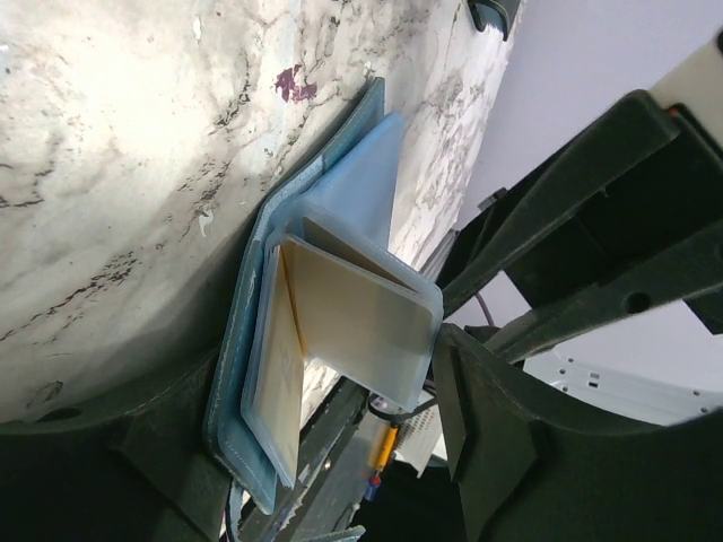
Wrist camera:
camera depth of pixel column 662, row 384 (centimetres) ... 41.9
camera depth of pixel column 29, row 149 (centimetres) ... 6.8
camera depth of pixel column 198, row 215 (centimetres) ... 11.2
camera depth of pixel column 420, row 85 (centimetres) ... 25.8
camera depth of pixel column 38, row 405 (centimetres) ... 8.7
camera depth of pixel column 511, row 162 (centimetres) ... 69.0
